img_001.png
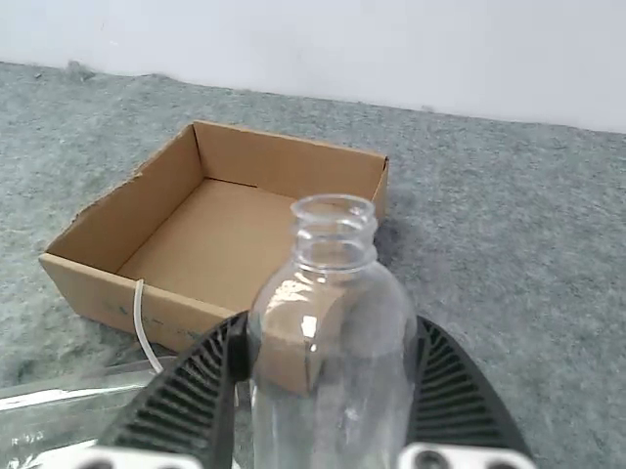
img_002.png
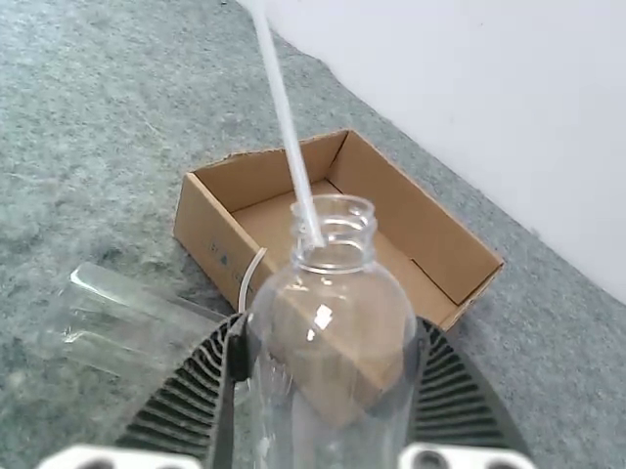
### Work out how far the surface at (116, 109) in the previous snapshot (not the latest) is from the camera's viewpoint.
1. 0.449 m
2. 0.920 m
1

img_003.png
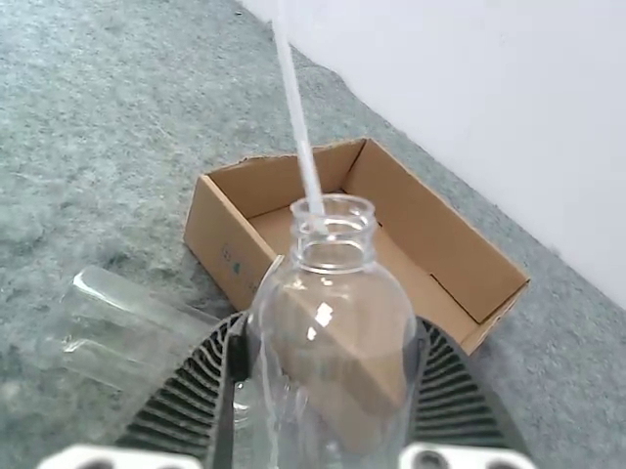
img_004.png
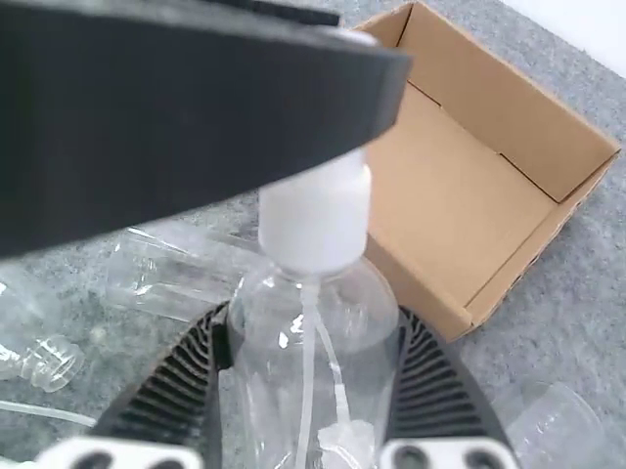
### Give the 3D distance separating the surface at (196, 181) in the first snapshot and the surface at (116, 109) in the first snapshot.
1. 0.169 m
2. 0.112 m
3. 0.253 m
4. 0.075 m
1

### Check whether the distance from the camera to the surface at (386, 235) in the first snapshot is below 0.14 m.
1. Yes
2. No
2

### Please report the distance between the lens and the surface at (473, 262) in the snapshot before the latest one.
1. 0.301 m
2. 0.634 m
1

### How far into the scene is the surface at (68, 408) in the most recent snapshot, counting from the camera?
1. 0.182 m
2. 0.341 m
1

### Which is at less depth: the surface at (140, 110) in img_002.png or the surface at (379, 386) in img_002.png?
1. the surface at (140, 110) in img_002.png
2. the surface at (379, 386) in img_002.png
2

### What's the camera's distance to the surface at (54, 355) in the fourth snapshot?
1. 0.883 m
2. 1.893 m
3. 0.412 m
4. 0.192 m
4

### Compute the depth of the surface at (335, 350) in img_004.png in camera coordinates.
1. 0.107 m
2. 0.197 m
1

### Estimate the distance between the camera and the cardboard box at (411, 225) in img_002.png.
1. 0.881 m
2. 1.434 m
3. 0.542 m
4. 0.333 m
4

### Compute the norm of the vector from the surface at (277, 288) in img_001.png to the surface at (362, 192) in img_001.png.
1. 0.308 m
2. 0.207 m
2

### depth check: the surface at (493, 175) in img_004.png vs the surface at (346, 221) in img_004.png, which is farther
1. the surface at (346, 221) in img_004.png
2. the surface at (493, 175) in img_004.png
2

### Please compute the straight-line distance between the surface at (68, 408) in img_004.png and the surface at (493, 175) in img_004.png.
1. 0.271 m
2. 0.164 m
1

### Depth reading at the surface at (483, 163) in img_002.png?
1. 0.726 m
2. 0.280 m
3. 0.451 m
3

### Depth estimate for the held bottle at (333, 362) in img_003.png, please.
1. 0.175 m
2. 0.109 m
2

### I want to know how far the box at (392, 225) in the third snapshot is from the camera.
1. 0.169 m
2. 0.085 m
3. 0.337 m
3

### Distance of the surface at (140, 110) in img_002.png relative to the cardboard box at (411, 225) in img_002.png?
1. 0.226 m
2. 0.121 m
1

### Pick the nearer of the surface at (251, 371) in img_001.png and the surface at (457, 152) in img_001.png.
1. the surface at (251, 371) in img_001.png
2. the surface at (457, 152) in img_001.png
1

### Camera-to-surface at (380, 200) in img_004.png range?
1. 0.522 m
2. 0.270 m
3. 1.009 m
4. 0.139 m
2

